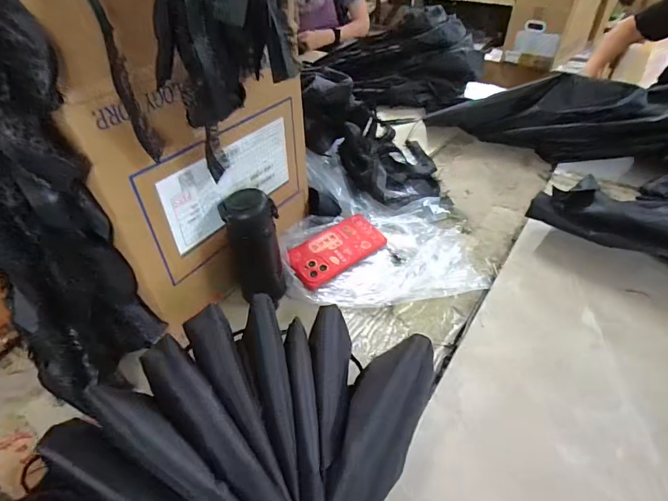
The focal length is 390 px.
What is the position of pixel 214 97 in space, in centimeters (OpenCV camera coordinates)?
(-11.2, -14.4, 36.9)

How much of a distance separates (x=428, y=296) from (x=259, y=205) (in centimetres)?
26.8

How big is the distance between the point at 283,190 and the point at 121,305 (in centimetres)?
27.5

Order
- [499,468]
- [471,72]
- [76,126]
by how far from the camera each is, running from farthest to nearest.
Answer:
1. [471,72]
2. [499,468]
3. [76,126]

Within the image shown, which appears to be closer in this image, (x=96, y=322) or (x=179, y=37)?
(x=179, y=37)

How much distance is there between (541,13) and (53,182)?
2.099 meters

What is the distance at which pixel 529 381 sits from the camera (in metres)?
0.457

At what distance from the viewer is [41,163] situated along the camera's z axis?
1.036ft

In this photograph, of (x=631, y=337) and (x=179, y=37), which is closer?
(x=179, y=37)

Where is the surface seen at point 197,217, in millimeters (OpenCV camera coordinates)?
(-164, -39, 472)

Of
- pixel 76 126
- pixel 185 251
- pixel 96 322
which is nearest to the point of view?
pixel 76 126

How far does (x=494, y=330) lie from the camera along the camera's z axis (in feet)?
1.658

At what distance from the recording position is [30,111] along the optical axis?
298 mm

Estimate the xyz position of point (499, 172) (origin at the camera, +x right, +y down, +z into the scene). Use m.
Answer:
(0.345, -0.163, 0.817)

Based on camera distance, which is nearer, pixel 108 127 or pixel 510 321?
pixel 108 127

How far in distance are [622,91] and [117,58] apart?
86.5 centimetres

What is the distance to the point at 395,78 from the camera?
100.8 centimetres

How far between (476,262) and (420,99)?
1.919 ft

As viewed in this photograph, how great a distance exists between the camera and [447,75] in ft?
3.268

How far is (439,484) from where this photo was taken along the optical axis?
1.199 ft

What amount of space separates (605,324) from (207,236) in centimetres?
51.9

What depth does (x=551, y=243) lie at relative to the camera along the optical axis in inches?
24.48

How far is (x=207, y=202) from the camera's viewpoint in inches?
18.72
